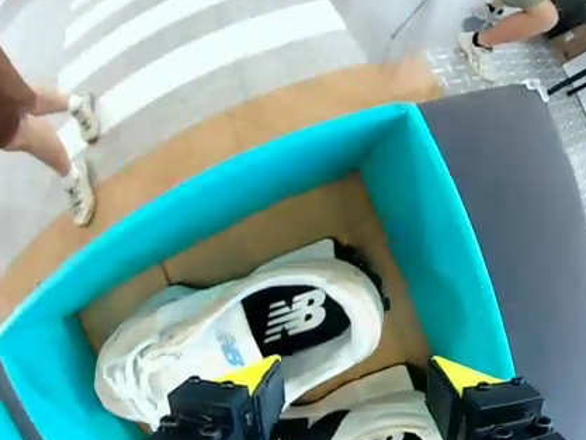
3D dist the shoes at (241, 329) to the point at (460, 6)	74.1 in
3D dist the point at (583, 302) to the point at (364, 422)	14.9 in
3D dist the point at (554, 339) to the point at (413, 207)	12.7 in
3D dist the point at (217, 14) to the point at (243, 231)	54.0 in
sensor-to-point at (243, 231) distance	10.7 in
